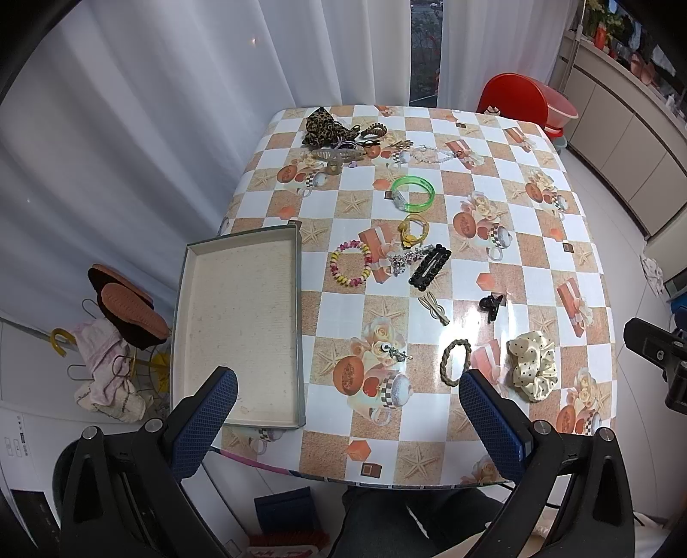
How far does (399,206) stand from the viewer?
0.429 metres

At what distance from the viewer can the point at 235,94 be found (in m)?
0.471

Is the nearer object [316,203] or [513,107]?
[316,203]

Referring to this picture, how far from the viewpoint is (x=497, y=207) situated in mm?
409

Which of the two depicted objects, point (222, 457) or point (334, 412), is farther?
point (222, 457)

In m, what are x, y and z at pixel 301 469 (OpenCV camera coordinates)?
(-0.061, 0.240, 0.301)

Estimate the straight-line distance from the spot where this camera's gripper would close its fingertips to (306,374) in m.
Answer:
0.239

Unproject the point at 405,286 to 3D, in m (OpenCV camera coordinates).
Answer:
(0.086, -0.009, 0.378)

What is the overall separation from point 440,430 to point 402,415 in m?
0.057

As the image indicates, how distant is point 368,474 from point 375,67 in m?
0.817

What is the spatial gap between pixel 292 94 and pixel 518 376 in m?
0.789

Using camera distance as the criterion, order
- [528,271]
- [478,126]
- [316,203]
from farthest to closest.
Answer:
1. [478,126]
2. [316,203]
3. [528,271]

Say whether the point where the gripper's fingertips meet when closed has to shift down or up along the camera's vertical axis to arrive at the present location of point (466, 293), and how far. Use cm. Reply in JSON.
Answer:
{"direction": "up", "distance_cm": 3.4}

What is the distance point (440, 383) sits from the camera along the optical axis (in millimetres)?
324

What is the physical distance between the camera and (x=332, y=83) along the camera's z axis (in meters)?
0.511

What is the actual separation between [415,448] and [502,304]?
0.793ft

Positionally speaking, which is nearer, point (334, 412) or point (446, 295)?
point (334, 412)

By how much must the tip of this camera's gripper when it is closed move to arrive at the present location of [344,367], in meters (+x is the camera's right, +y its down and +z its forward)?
(-0.002, 0.065, 0.217)

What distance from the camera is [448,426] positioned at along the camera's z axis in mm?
300

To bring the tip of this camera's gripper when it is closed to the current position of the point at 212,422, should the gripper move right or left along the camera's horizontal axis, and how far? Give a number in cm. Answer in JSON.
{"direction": "left", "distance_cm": 5.3}

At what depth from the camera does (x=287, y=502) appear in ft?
2.368

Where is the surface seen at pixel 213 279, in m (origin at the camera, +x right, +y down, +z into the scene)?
(-0.227, -0.023, 0.413)

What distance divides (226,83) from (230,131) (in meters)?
0.130

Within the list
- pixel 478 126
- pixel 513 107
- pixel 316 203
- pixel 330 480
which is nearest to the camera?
pixel 330 480

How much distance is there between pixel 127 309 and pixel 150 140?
14.84 inches

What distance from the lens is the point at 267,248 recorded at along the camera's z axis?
0.421 m

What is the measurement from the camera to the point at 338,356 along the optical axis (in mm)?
354
